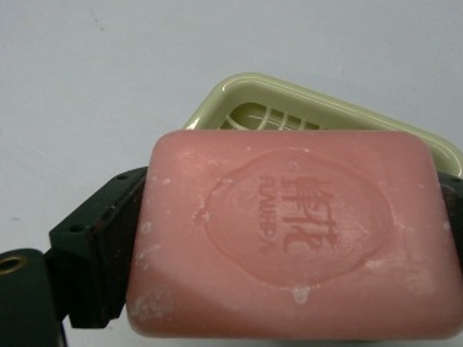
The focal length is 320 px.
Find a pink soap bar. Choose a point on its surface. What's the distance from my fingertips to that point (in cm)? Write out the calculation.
Where the fingertips would meet: pixel (281, 191), depth ≈ 11.2 cm
Pink soap bar: pixel (294, 247), depth ≈ 6.8 cm
Ahead = object depth − fingertip depth = 6.8 − 11.2 = -4.4 cm
Right of the fingertips ≈ -0.1 cm
Down from the fingertips ≈ 1.0 cm
Straight-line distance = √(ahead² + right² + down²) = √((-4.4)² + (-0.1)² + 1.0²) = 4.5 cm
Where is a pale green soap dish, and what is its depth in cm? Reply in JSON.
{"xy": [253, 103], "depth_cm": 16.4}
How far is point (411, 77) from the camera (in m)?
0.19
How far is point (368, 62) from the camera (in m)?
0.20
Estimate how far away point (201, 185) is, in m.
0.08
